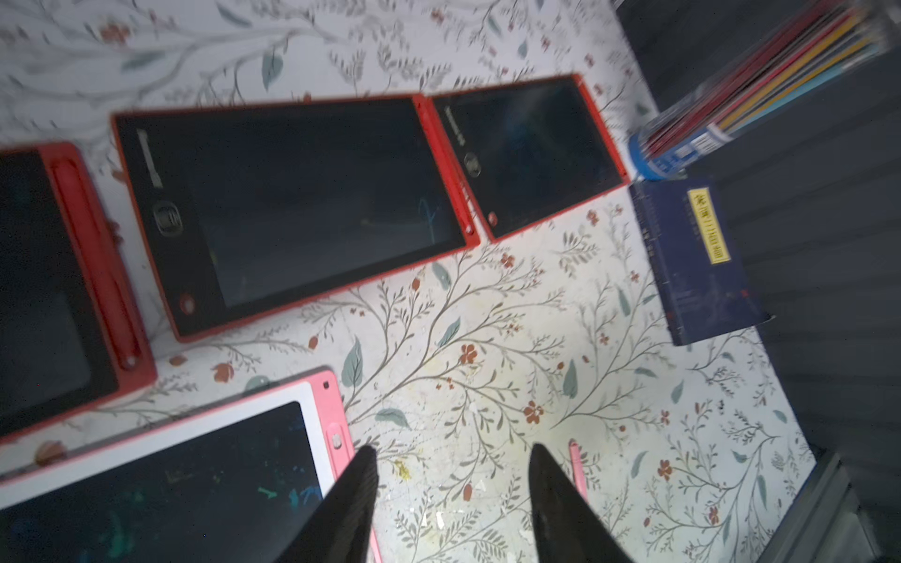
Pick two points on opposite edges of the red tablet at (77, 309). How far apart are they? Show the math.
Real size ≈ 13.5 cm
Endpoints: (77, 152), (77, 411)
Size in pixels = 411 − 152 = 259 px
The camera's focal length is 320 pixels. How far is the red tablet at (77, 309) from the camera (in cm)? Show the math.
Distance = focal length × real size ÷ size in pixels = 320 × 13.5 ÷ 259 = 16.7 cm
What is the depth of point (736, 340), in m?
0.40
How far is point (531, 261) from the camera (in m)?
0.30
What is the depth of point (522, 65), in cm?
35.2
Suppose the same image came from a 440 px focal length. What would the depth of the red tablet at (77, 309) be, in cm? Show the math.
Distance = focal length × real size ÷ size in pixels = 440 × 13.5 ÷ 259 = 22.9 cm
